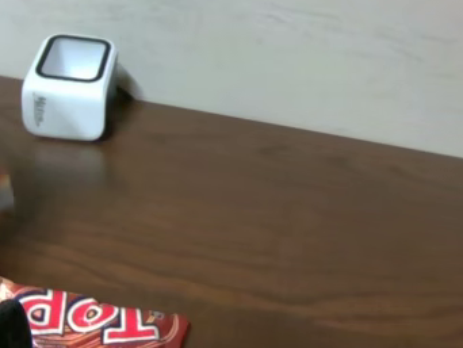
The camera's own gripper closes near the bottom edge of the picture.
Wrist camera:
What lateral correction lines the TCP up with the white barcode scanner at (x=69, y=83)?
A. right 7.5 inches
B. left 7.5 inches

B

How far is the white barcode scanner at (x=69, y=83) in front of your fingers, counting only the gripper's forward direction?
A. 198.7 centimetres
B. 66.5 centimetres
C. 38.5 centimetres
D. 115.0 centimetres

C

